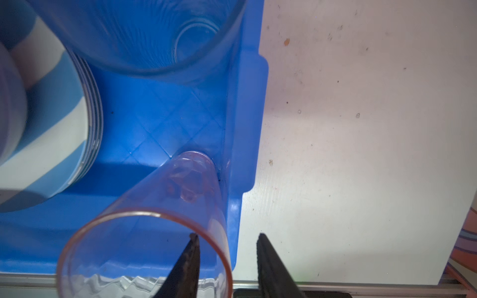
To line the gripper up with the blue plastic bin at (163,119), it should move 77 millimetres to the left and 26 millimetres up.
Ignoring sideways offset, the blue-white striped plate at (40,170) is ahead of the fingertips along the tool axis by 82 millimetres.
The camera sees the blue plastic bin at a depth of 201 millimetres.
